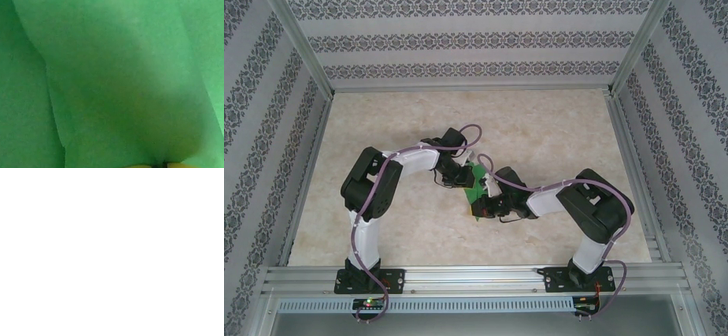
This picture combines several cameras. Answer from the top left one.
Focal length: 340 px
How far does the camera sit from the paper at pixel (168,0)?
About 7.8 cm from the camera.
Check whether the distance from the camera to the surface at (89,153) is below 10 cm. Write 1 for yes and 0 for no.
1
Range to the surface at (151,72)?
That's 8.1 cm.
What is the true 3D distance from the surface at (77,22) to the paper at pixel (168,0)?
~2.3 cm
How much distance separates the camera from the surface at (118,48)?
It's 7.5 cm away.
